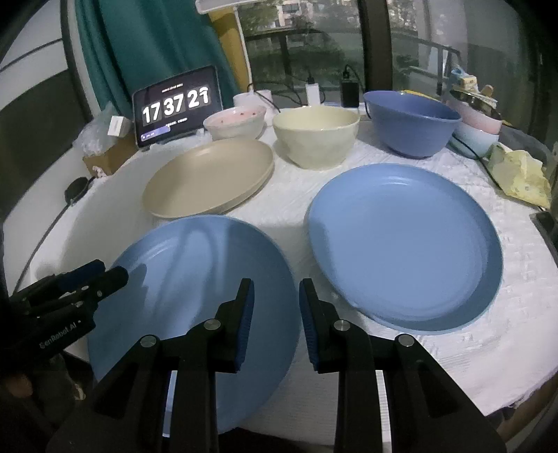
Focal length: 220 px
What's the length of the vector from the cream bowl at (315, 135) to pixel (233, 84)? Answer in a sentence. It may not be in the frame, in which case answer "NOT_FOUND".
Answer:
The Euclidean distance from the cream bowl at (315, 135) to pixel (233, 84) measures 38.1 cm.
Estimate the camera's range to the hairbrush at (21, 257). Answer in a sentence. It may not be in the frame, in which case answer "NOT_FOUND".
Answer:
NOT_FOUND
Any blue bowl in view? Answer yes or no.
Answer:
yes
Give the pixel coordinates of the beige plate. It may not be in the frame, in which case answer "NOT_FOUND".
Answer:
(209, 178)
